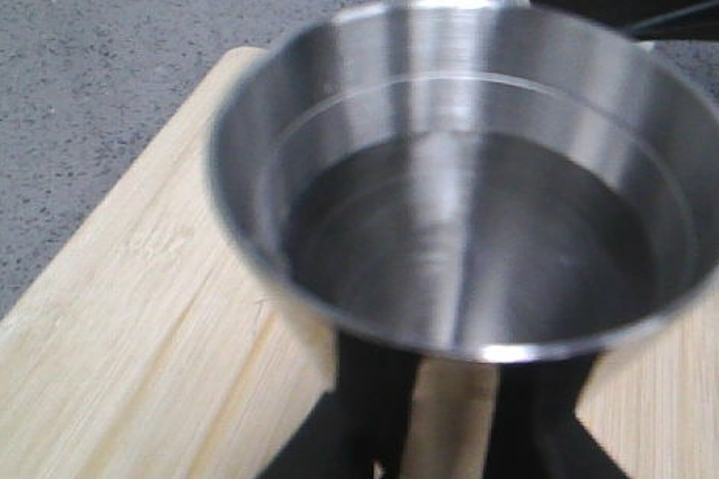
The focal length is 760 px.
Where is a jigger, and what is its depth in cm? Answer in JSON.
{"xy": [470, 183], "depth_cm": 8.9}
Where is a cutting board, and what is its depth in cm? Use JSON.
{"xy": [147, 377], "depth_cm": 20.2}
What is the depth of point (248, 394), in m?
0.20
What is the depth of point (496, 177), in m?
0.09
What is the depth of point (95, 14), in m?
0.37
